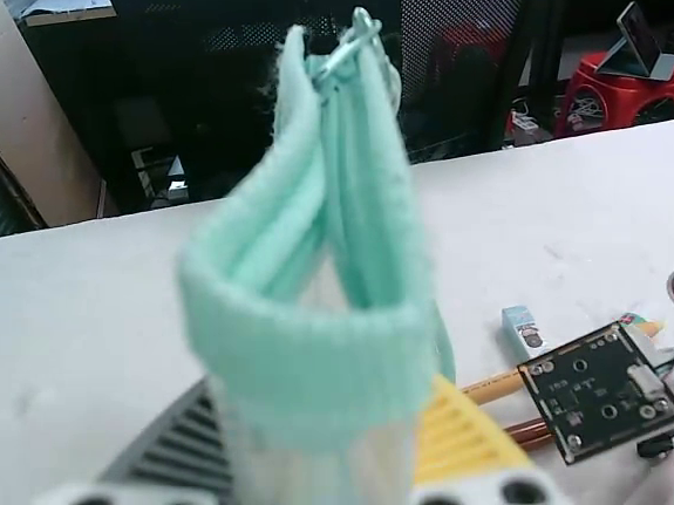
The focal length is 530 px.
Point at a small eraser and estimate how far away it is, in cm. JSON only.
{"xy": [522, 334], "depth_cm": 32.8}
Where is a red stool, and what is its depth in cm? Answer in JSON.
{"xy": [624, 95], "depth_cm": 143.7}
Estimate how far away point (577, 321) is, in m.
0.353
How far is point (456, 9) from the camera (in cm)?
57.9
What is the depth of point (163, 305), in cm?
40.4
